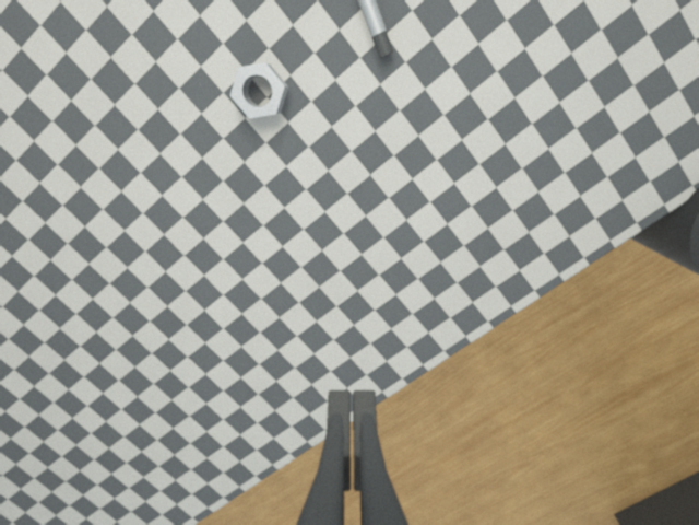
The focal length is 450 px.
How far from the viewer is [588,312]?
1216 millimetres

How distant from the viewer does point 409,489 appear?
1.44 meters

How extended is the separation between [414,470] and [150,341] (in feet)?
4.07

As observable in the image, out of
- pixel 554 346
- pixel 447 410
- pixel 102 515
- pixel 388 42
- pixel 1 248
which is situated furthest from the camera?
pixel 447 410

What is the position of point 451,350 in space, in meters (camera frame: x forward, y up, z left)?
(0.381, -0.074, -0.086)

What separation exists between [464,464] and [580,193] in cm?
127.7

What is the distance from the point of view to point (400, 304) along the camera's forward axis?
0.37 metres

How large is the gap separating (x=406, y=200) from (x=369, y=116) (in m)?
0.07

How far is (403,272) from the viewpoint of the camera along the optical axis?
35.9cm

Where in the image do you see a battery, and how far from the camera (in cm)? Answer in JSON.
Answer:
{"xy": [376, 27], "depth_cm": 29.2}

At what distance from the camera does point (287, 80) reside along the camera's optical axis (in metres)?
0.31

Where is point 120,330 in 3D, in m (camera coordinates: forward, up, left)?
(0.386, -0.058, 0.194)

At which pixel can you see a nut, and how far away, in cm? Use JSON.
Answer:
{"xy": [244, 93], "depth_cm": 30.6}

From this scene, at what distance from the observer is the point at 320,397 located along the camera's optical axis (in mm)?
402

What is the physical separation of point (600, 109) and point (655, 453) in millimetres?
1456

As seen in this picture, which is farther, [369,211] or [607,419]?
[607,419]

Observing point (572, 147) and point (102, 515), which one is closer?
point (572, 147)

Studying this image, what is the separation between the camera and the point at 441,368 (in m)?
1.29

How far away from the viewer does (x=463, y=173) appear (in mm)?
331
